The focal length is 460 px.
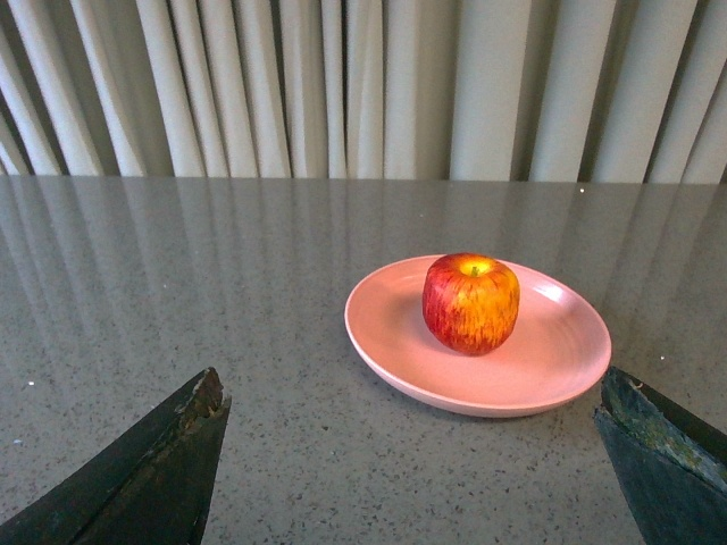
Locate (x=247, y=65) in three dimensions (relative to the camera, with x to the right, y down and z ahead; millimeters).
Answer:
(-168, -309, 651)

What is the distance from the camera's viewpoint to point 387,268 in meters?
0.408

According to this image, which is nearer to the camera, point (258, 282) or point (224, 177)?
point (258, 282)

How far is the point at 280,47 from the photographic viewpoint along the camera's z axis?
0.649 metres

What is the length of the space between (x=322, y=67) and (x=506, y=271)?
0.484 metres

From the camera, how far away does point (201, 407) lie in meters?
0.087

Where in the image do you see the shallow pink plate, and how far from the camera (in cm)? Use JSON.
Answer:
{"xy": [545, 363], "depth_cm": 33.0}

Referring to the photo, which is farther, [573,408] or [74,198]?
[74,198]

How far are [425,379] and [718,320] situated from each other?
0.916ft

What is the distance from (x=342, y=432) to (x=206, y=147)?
1.914ft

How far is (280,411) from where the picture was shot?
0.295m

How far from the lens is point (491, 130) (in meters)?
0.683

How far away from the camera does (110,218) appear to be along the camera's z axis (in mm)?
593

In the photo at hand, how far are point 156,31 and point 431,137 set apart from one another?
1.392 feet

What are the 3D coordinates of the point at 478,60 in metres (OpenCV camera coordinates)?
(0.164, -0.309, 0.637)

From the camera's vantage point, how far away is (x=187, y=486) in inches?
3.24

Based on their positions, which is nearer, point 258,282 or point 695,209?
point 258,282

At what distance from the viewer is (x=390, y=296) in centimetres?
39.6
